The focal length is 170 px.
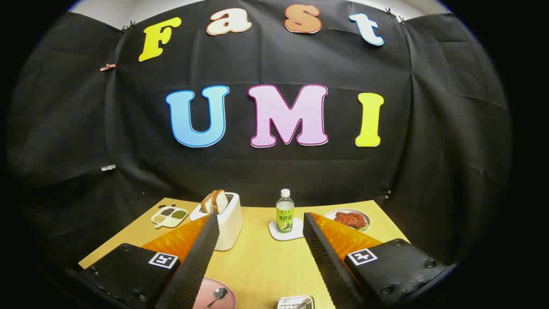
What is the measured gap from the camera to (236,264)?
0.428 meters

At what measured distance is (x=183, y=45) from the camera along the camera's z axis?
25.82 inches

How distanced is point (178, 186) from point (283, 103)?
758 millimetres

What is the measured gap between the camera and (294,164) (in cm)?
82.0

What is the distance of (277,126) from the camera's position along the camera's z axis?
2.540 feet

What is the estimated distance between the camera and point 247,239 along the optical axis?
22.47 inches

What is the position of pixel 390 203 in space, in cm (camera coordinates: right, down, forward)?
(74.7, 36.4, 90.6)

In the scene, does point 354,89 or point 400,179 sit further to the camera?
point 400,179

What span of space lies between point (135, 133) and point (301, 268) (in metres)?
1.081

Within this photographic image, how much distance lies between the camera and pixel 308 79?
28.69 inches

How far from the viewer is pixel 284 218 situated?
56.7 cm

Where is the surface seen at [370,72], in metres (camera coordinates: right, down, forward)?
(0.512, -0.476, 0.720)

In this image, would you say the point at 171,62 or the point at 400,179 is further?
the point at 400,179

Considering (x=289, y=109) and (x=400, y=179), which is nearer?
(x=289, y=109)

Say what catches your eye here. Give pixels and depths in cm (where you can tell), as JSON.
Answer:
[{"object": "counter", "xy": [257, 269], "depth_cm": 41.3}, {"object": "small divided dish", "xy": [170, 215], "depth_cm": 67.6}, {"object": "spoon", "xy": [218, 295]}]

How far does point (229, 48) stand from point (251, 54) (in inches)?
4.78

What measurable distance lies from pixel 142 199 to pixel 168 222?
492 millimetres

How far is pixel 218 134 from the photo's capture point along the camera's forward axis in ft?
2.558
